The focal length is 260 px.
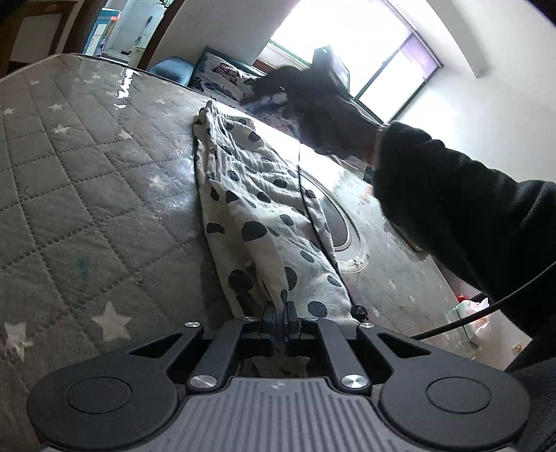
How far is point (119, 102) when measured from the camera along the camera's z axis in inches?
12.38

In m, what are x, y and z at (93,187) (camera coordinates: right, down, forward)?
(-0.170, -0.054, 0.189)

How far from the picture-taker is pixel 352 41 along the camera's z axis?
7.278 feet

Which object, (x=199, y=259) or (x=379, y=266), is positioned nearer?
(x=199, y=259)

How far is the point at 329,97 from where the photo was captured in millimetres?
332

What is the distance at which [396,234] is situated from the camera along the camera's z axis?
68.7cm

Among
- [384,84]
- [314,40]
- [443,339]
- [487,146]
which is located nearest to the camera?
[443,339]

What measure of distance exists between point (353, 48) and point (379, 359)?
3.322m

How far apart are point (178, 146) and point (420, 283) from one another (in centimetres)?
55.8

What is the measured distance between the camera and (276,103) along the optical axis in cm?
39.6

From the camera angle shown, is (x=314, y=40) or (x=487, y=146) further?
(x=314, y=40)

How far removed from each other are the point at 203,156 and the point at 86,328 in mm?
267

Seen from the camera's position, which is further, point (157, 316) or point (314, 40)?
point (314, 40)

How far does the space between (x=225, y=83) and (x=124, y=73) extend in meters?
1.368

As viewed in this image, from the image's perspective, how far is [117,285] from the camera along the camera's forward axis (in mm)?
153

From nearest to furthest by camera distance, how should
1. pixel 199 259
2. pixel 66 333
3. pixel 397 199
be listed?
pixel 66 333, pixel 199 259, pixel 397 199

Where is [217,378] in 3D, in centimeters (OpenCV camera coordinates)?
(-1.6, 3.5, 6.2)

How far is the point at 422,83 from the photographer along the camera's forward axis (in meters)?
2.648

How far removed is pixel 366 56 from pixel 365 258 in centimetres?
313.4

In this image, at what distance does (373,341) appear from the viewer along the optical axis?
0.080 m

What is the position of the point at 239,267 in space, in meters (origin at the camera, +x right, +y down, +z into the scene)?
(-0.031, 0.017, 0.207)

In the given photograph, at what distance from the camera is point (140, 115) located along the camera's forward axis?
12.75 inches

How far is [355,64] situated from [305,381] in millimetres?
3360
